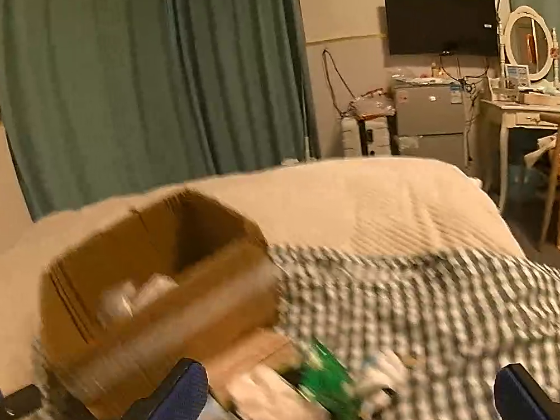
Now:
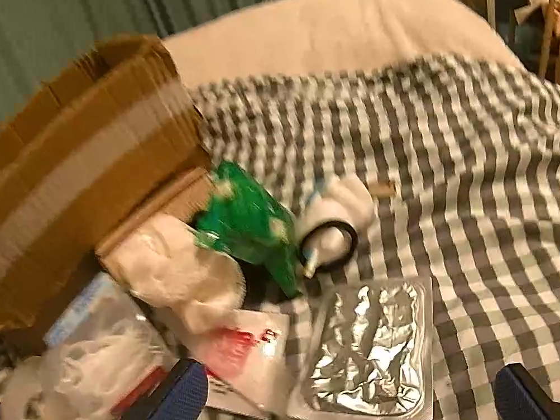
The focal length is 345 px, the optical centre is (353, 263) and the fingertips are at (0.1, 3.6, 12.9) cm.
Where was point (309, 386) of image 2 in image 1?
out of view
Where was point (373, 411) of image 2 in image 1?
out of view
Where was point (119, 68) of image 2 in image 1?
[231, 247]
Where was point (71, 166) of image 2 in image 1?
[188, 313]
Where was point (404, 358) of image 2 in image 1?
out of view
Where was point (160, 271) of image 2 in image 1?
[269, 407]
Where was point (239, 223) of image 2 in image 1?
[325, 386]
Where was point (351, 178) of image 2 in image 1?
[390, 352]
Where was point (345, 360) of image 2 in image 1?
out of view
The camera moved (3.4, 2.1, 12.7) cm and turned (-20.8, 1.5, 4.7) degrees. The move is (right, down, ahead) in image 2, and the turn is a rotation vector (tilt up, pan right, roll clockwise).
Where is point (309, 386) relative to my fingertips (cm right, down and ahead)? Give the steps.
Match in image 1: out of view, so can't triangulate
Depth ≈ 15.9 cm
Right of the camera ≈ -2.1 cm
Down from the camera ≈ 6.0 cm
Offset = (right, down, depth) - fingertips = (-2.1, 6.0, 15.9) - (0.1, 3.6, 12.9) = (-2.2, 2.4, 3.0) cm
Is that point where the fingertips would close? no
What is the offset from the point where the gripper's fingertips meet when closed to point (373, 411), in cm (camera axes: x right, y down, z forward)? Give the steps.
Match in image 1: out of view, so can't triangulate
Depth ≈ 14.4 cm
Right of the camera ≈ 0.9 cm
Down from the camera ≈ 6.6 cm
Offset = (right, down, depth) - fingertips = (0.9, 6.6, 14.4) - (0.1, 3.6, 12.9) = (0.8, 3.0, 1.5) cm
Is that point where the fingertips would close? no
